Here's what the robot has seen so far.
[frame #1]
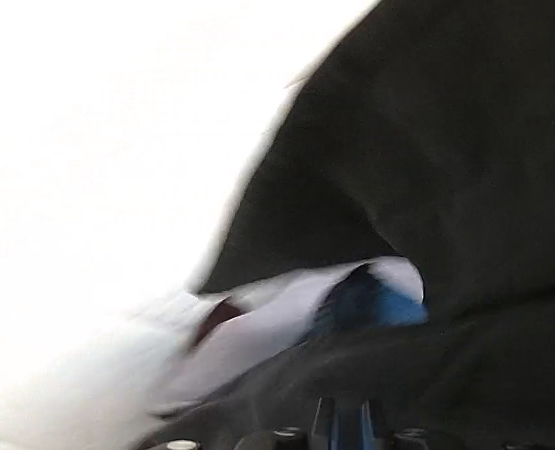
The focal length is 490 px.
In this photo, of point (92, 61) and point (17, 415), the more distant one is point (92, 61).
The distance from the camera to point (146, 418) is 51.8 cm.
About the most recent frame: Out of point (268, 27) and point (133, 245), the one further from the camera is point (268, 27).
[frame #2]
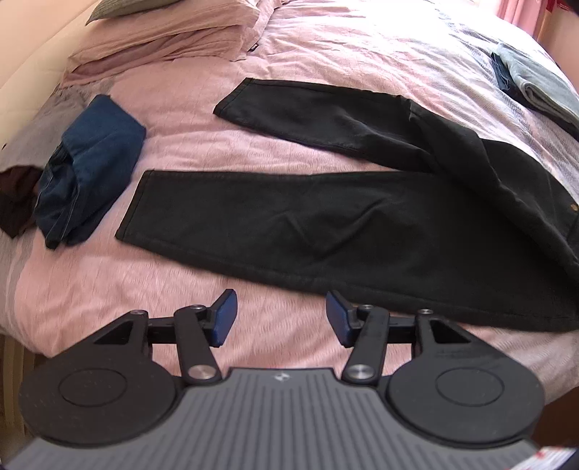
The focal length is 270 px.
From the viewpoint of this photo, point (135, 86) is 59.0 cm away.
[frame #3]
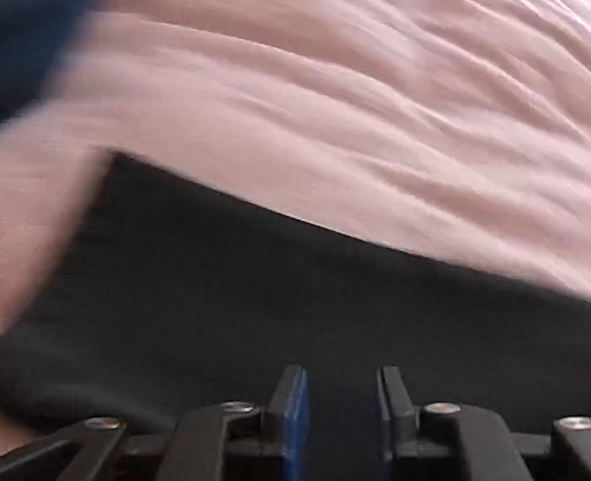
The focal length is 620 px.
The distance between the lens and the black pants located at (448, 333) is 27.4 cm.
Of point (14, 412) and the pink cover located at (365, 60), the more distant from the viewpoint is the pink cover located at (365, 60).
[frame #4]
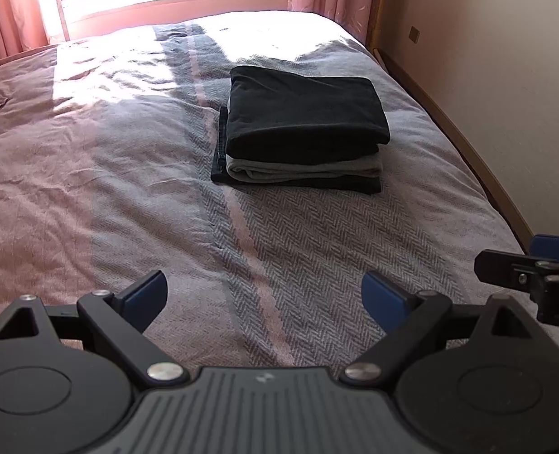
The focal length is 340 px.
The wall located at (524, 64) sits 102.4 cm from the camera.
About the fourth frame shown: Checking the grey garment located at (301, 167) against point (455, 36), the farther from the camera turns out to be point (455, 36).
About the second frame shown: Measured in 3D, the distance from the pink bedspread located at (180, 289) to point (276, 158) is 24.7 cm.
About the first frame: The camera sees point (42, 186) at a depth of 64.1 cm.
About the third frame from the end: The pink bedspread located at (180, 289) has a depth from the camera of 32.6 cm.
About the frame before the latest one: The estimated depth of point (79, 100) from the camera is 33.8 cm.
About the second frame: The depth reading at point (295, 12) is 70.6 cm.
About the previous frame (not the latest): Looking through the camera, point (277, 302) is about 26.6 cm away.
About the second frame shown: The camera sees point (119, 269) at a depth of 34.9 cm.
